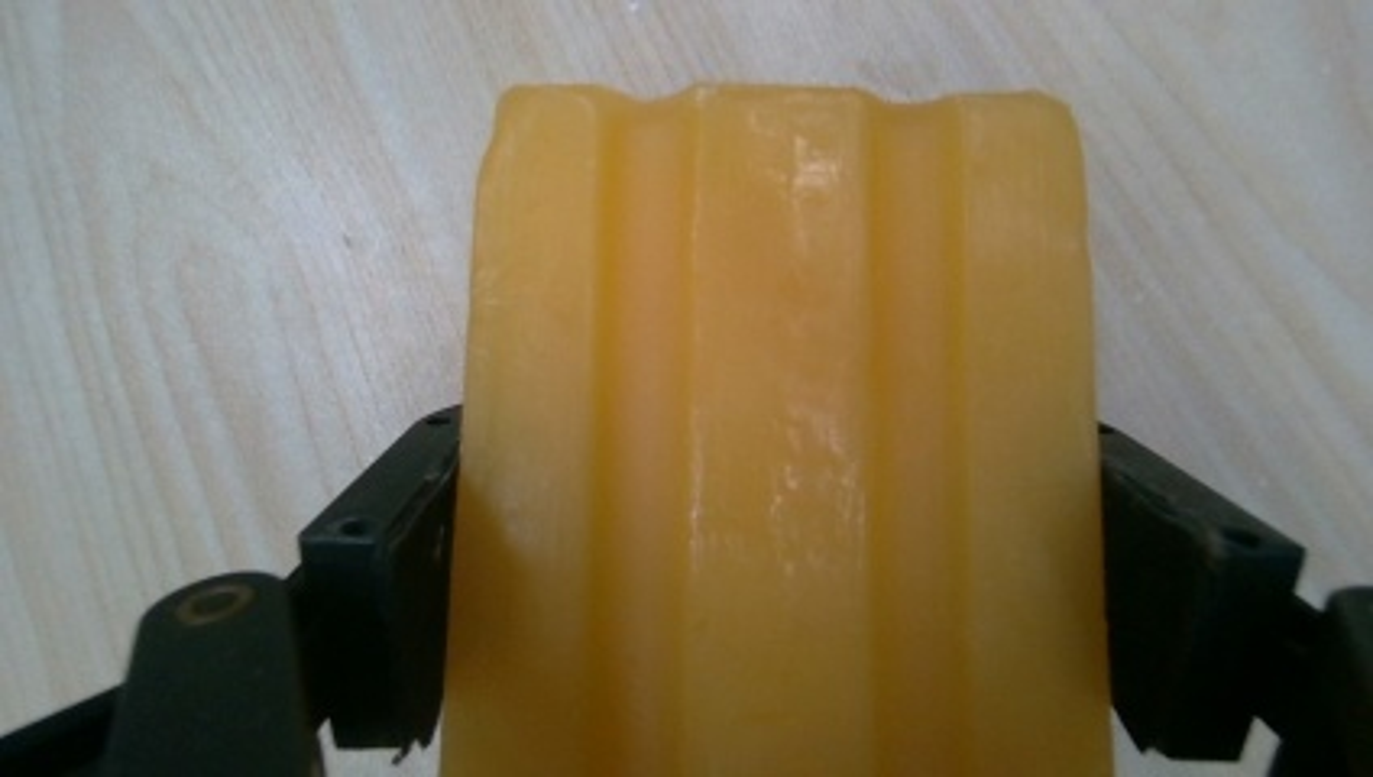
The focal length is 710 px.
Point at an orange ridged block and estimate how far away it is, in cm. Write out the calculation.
Location: (778, 542)
Endpoints: (464, 432), (1092, 432)
Size in pixels = 1092 − 464 = 628 px
Real size ≈ 6.9 cm
Distance = focal length × real size ÷ size in pixels = 710 × 6.9 ÷ 628 = 7.8 cm
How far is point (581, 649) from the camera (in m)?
0.075
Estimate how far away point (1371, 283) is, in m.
0.109
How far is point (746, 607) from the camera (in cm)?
7.3
